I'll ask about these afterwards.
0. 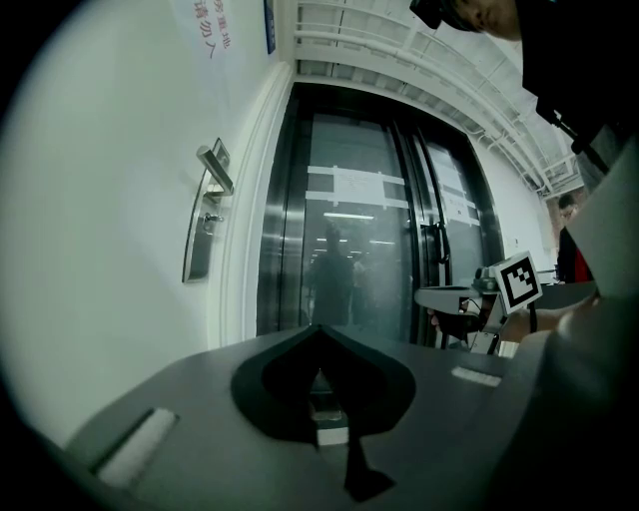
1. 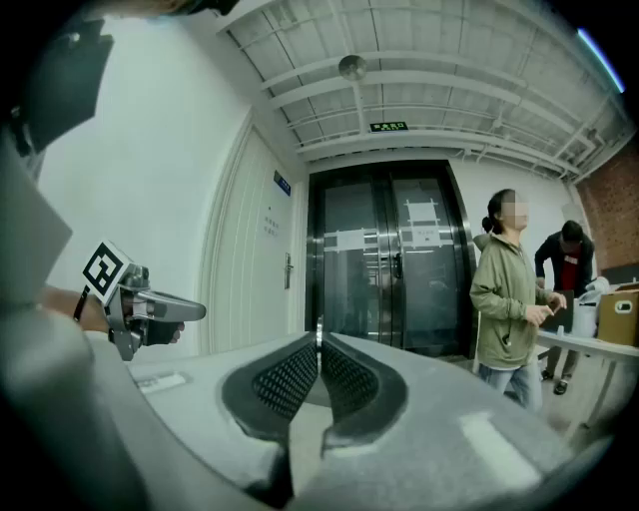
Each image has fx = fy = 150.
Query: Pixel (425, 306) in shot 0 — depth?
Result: ~19.9 cm
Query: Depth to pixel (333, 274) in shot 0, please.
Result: ~75.7 cm
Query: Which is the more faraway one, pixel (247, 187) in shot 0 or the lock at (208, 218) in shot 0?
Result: pixel (247, 187) in shot 0
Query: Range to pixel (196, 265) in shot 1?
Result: ~54.4 cm
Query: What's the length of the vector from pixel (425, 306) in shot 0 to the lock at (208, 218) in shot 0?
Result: ~44.1 cm
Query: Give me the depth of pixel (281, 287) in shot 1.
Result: ~125.1 cm
